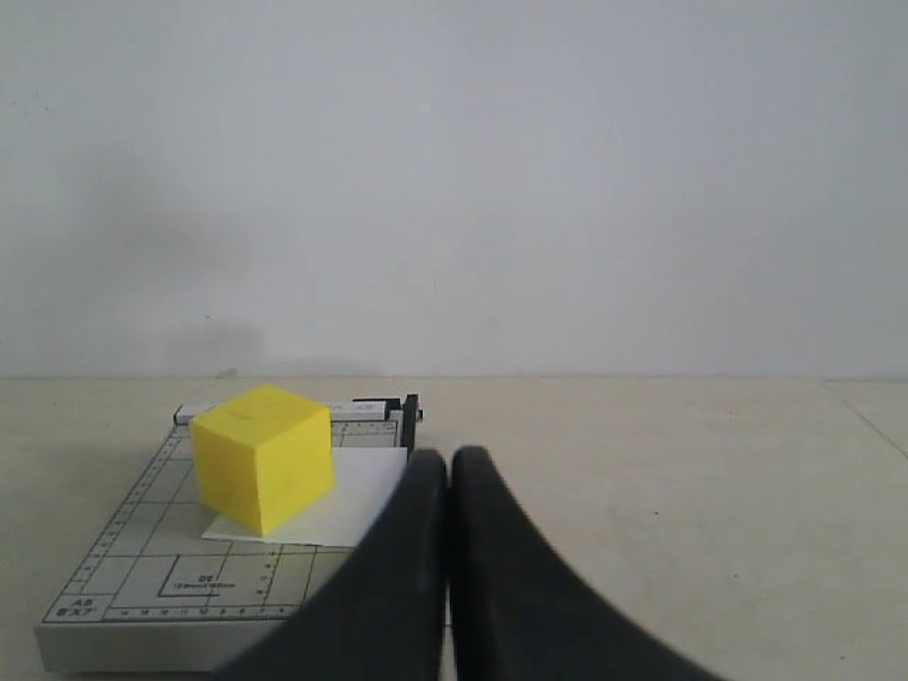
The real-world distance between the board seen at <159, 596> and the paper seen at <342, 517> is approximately 108 millimetres.
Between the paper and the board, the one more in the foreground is the board.
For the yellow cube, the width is 82 millimetres.
